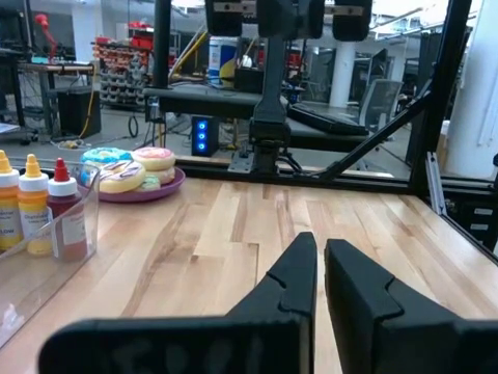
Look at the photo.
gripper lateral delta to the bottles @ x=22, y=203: 12.7 in to the left
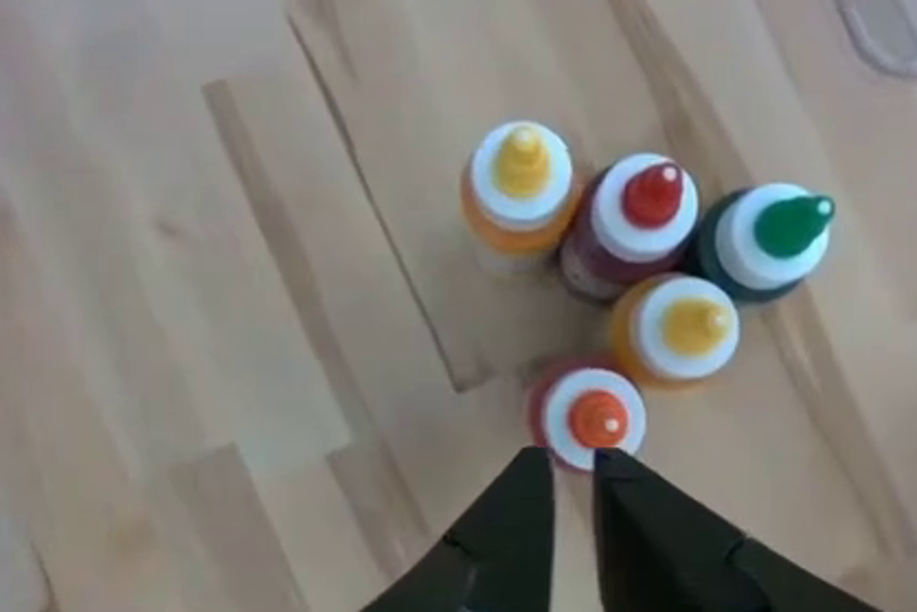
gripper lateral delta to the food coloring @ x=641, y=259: 0.9 in to the right
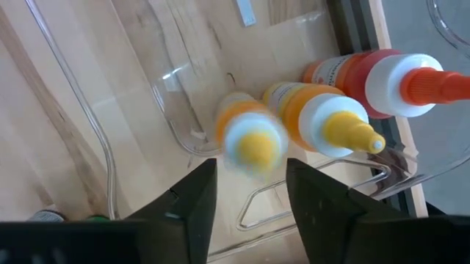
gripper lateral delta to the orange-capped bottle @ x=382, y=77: 2.1 in to the right
